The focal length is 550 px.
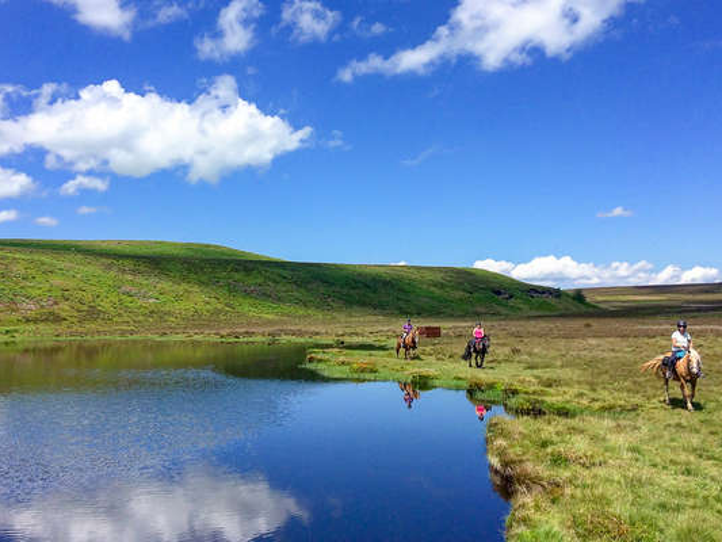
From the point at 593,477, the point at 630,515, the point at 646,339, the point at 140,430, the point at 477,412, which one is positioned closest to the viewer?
the point at 630,515

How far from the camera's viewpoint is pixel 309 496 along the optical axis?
49.7 feet

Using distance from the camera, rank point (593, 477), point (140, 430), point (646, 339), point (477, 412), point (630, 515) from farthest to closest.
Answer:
point (646, 339) > point (477, 412) > point (140, 430) > point (593, 477) > point (630, 515)

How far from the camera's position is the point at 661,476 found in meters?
14.9

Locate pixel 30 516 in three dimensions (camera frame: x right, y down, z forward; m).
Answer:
(-8.21, 6.11, 13.45)

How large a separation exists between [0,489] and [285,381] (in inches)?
846

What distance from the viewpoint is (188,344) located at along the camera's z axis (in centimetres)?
6474

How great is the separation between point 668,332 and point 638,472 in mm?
58220

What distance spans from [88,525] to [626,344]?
165 feet

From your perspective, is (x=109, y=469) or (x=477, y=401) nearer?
(x=109, y=469)

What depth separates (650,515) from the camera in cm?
1247

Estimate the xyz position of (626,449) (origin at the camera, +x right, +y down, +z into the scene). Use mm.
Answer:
(8452, 5686, 17629)

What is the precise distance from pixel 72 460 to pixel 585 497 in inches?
628

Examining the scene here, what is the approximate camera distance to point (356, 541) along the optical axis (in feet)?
41.1

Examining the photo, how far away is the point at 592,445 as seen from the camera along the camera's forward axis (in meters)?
18.1

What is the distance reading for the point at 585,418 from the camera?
22.6 meters

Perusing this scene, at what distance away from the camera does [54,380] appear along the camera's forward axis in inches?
1413

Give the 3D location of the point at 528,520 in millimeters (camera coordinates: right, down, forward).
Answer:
(3913, 5837, 12862)

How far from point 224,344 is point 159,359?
15.9 meters

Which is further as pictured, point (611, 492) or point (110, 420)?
point (110, 420)

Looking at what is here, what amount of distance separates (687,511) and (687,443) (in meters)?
6.36

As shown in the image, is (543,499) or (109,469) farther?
(109,469)

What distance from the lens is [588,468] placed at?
52.1 feet
